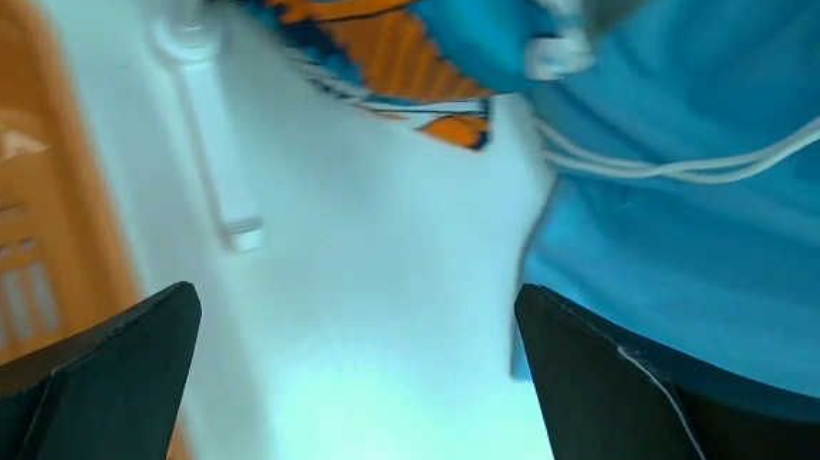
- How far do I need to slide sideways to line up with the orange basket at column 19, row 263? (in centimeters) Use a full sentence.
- The left-right offset of the orange basket with respect to the end effector is 23.9 centimetres to the left.
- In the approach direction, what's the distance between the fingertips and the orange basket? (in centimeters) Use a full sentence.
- Counting only the direction the gripper points, the orange basket is ahead of the jaw tips by 14.3 centimetres.
